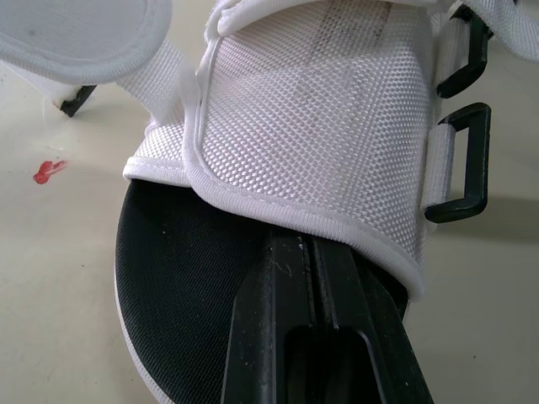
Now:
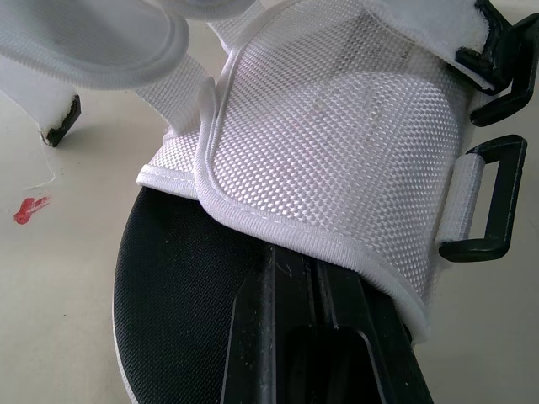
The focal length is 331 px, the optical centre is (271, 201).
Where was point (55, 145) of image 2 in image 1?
[70, 115]
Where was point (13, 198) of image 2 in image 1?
[32, 161]
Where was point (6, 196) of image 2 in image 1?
[24, 159]
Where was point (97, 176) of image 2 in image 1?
[113, 144]
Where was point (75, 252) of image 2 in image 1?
[93, 211]
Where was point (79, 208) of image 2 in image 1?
[96, 172]
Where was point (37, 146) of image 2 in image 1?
[54, 115]
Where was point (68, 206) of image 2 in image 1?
[85, 170]
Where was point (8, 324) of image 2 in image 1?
[31, 271]
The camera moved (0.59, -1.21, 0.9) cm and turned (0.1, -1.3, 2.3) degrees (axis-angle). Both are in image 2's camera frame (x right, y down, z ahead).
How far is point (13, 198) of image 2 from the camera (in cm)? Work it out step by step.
In image 1: (32, 161)
Lens distortion: small
With the camera's turn undone = (32, 161) rotated by (-0.1, 1.3, -2.3) degrees = (42, 172)
Shift in x = 42 - 13 = 29 px
Pixels from centre = 42 - 271 = -229 px
Depth = (focal length · move right - pixels from centre · move ahead) / shift = (331 · 0.59 - (-229) · 0.9) / 29 = (195.29 - (-206.1)) / 29 = 401.39 / 29 = 13.8 cm
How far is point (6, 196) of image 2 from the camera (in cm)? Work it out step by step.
In image 1: (24, 159)
Lens distortion: too large to triangulate
Depth ≈ 14.1 cm
